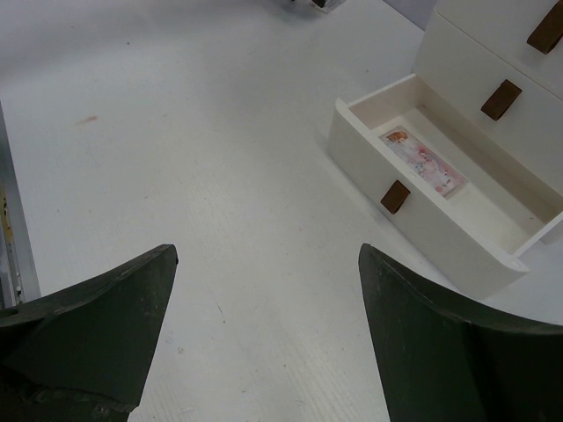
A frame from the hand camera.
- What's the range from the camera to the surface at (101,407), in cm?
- ~9.0 cm.
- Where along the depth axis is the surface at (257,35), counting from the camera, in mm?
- ~608 mm.
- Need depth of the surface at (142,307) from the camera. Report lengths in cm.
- ~11.6 cm.
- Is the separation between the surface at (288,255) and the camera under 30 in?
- Yes.
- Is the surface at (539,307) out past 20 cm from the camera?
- Yes.
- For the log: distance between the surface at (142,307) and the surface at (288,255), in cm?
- ~27.4 cm.
